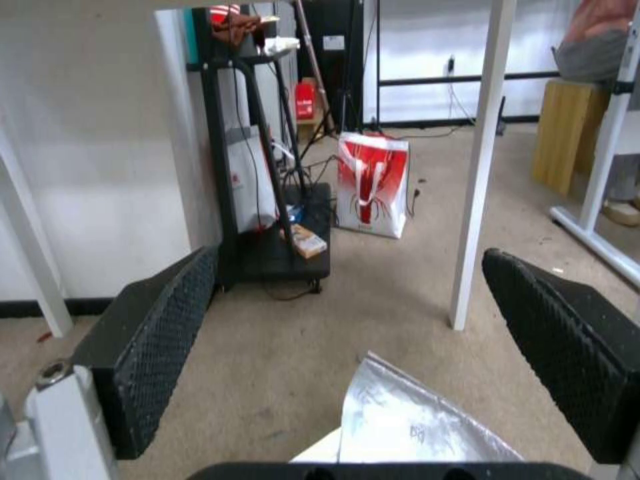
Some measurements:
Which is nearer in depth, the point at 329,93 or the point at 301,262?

point at 301,262

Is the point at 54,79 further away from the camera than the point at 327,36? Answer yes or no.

no

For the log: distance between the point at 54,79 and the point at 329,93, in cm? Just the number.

213.0

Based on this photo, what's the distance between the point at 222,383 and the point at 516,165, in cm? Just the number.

197.1

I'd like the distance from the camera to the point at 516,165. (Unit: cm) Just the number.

197.8

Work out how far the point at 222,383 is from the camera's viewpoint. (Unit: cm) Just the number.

82.8

